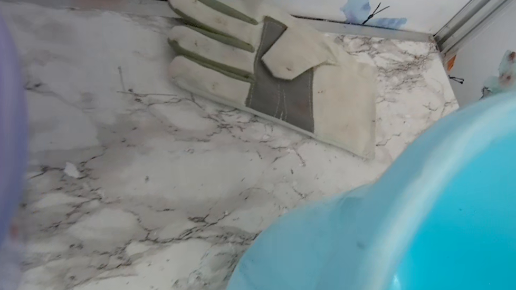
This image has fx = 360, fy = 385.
**From the image, estimate how long the glove at (254, 59) really is.**
roughly 24.5 cm

**what is distance of the glove at (254, 59) to the camera**
roughly 37.6 cm

